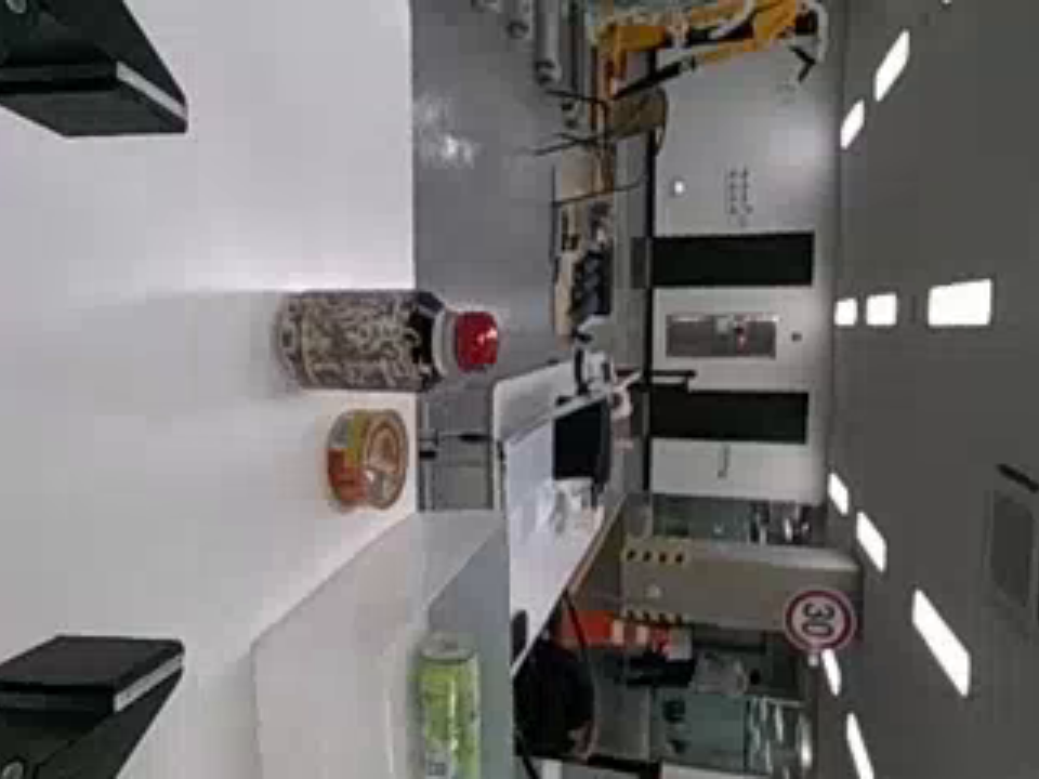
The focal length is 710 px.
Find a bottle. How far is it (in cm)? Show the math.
Position in the image: (362, 339)
Endpoints: (277, 340), (498, 340)
Span in the image = 498 - 277 = 221 px
Real span: about 13.8 cm
Distance from the camera = focal length * real span / span in the image = 710 * 13.8 / 221 = 44.3 cm
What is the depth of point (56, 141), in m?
0.29
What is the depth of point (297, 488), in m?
0.47
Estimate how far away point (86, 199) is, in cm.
30.3
